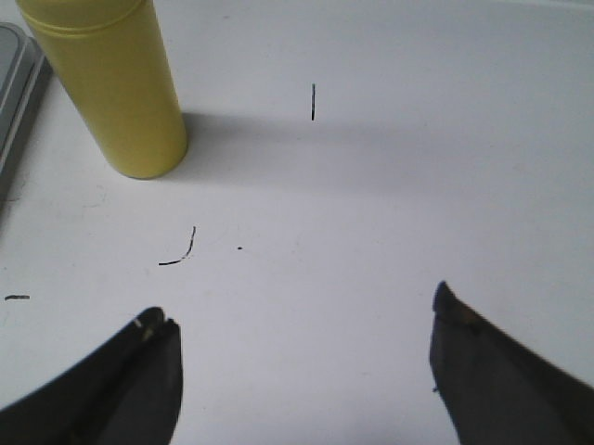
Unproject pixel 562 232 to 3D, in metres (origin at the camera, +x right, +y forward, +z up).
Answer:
(0.204, 0.350, -0.016)

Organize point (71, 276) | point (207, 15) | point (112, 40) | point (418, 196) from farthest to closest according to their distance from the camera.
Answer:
1. point (207, 15)
2. point (418, 196)
3. point (71, 276)
4. point (112, 40)

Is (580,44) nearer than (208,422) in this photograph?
No

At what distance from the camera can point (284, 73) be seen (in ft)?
1.312

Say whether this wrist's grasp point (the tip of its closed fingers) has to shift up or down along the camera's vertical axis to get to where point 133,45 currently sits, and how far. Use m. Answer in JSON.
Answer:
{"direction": "up", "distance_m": 0.118}

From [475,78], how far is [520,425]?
39.3 centimetres

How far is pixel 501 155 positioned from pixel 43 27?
1.091 feet

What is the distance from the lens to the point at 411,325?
311 mm

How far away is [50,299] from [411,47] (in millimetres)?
360

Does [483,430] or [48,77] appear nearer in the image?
[483,430]

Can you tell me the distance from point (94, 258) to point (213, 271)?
8.2 centimetres

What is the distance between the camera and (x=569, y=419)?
0.065 metres

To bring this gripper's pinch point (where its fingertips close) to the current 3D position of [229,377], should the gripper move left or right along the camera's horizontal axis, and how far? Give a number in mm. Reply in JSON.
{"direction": "left", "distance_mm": 44}

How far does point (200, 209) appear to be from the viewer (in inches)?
13.33

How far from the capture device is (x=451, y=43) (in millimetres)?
429

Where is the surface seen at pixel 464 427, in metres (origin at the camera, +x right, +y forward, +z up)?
(0.036, 0.097, -0.045)

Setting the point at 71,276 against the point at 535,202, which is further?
the point at 535,202

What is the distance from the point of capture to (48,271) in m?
0.311

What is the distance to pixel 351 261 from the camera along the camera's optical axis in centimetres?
32.8

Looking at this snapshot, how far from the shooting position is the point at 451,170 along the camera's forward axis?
0.368m

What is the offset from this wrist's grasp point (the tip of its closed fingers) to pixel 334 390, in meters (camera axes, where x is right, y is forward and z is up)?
(0.023, 0.173, -0.081)

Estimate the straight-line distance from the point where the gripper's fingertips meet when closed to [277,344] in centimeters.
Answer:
19.2

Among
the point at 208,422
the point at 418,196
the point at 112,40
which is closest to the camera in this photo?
the point at 112,40

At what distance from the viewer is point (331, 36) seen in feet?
1.386

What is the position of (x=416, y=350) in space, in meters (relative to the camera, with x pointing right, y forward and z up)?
(0.081, 0.304, -0.092)

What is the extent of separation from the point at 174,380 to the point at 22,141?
0.312 m

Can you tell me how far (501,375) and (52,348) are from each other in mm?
288
